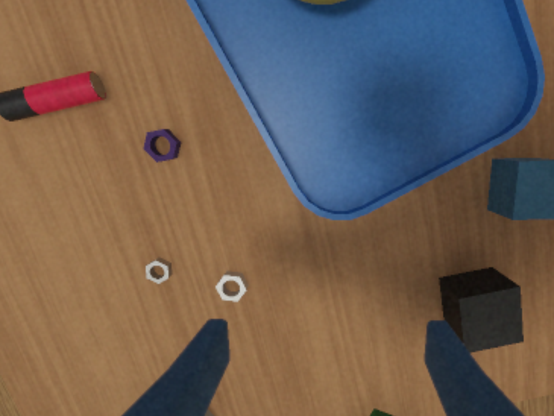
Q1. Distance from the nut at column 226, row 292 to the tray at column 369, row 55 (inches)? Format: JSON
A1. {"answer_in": 6}

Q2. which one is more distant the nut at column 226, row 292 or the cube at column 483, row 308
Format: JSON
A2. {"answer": "nut"}

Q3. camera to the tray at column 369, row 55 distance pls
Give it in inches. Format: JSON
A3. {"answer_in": 9}

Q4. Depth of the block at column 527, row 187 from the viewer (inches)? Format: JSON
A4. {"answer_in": 8}

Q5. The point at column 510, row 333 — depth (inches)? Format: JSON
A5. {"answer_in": 8}

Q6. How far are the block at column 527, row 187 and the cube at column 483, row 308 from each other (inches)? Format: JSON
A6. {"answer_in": 3}

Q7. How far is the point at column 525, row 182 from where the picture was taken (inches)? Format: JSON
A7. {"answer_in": 8}

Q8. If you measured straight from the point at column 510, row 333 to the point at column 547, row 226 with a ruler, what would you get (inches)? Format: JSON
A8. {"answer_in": 3}

